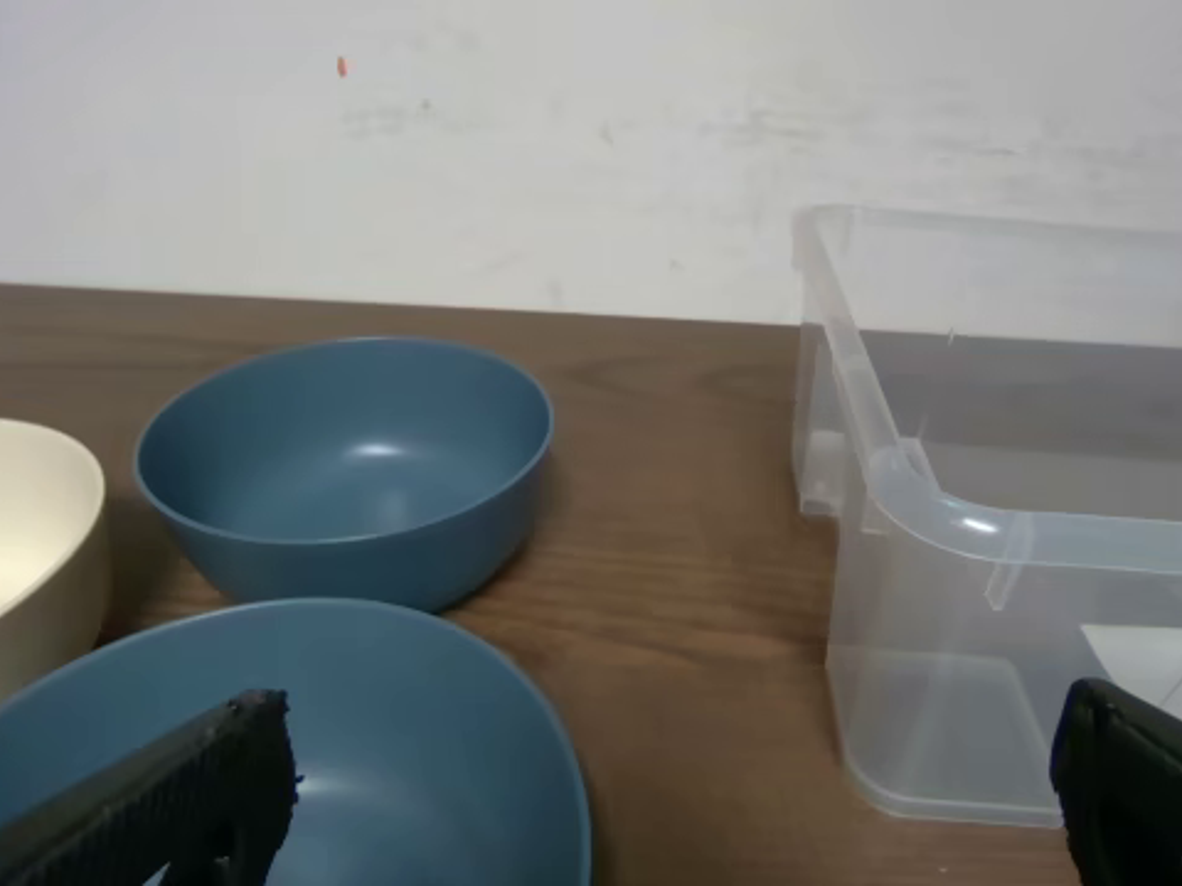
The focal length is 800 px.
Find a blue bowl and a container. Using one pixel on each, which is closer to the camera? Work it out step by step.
Blue bowl: pixel (343, 463), depth ≈ 40.2 cm
Container: pixel (1121, 414), depth ≈ 45.8 cm
Depths: 40.2 < 45.8
Closer: blue bowl
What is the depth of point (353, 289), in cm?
59.8
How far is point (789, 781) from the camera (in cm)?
27.5
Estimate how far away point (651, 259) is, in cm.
58.2
